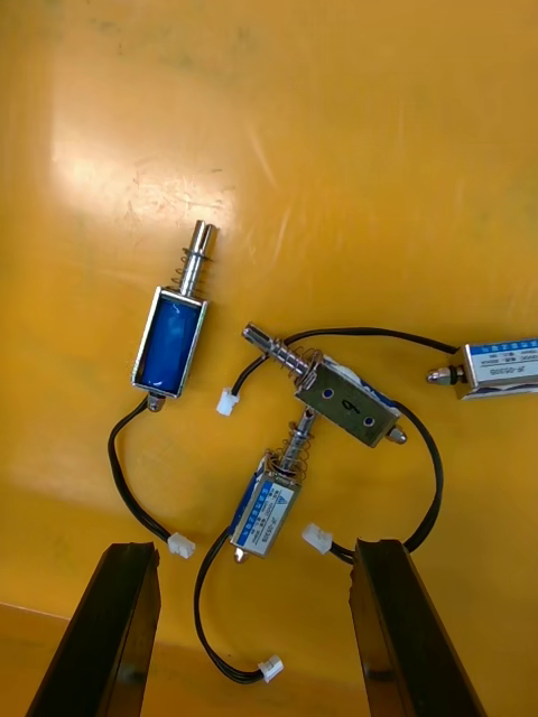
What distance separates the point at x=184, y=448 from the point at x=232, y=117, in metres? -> 0.106m
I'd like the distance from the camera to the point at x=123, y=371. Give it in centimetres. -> 14.6cm
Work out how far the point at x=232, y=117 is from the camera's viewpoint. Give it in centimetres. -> 12.9cm
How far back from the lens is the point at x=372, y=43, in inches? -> 4.9in
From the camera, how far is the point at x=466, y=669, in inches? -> 6.4in
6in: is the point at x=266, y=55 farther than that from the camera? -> nope
